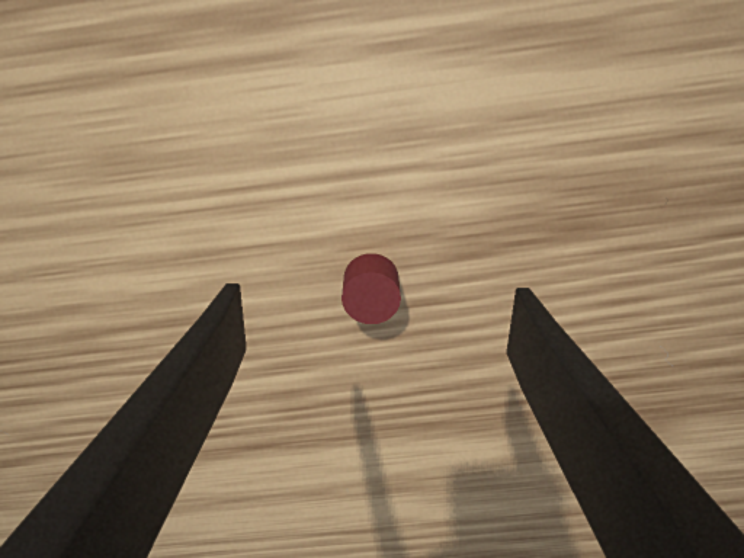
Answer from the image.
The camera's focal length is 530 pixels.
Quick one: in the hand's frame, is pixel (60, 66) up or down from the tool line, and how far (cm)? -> Around 6.0 centimetres up, I think.
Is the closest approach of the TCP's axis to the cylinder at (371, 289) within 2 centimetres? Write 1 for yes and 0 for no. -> 0
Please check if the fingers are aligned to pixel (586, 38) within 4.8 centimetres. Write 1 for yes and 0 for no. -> 0
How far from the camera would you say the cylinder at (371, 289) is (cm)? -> The depth is 25.0 centimetres.
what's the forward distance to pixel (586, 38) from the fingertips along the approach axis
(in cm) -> Pixel (586, 38): 11.0 centimetres.
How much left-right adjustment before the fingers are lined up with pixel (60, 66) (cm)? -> Something like 13.4 centimetres to the left.
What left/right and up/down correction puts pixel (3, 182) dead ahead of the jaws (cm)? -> 17.4 centimetres to the left and 1.0 centimetres up, roughly.
